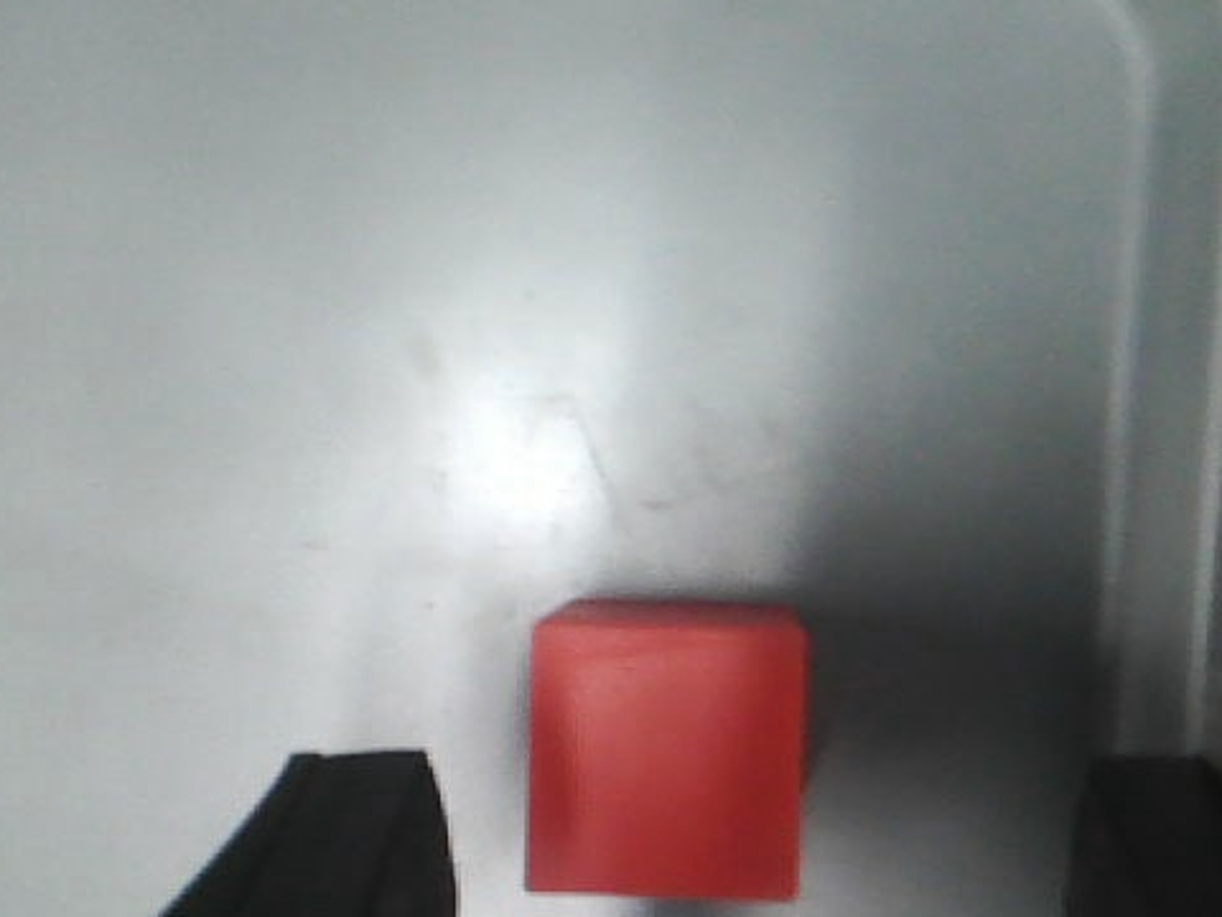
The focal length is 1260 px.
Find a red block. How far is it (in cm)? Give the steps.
Location: (668, 727)
Edge pixels: (533, 746), (803, 754)
Span in pixels = √((803 - 533)² + (754 - 746)²) = 270 px
Real span ≈ 3.5 cm
Distance = focal length · real span / span in pixels = 1260 · 3.5 / 270 = 16.3 cm
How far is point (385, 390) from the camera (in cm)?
19.3
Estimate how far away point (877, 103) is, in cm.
18.9
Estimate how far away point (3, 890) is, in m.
0.197
